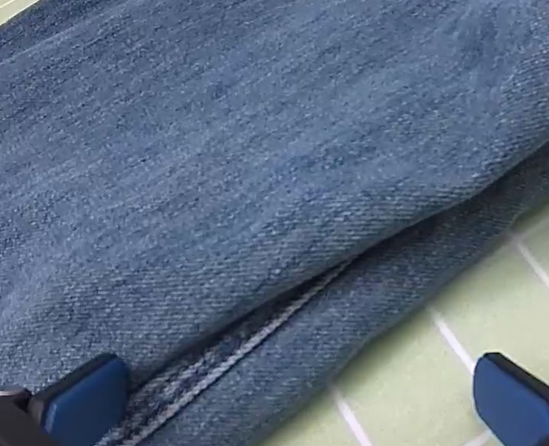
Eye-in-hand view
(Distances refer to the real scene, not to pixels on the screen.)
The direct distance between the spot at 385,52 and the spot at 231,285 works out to 11.0 centimetres.
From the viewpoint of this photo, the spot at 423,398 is 15.4 centimetres away.
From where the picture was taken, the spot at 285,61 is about 21.1 centimetres away.
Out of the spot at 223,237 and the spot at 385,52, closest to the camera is the spot at 223,237.
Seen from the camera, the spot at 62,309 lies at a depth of 16.2 centimetres.
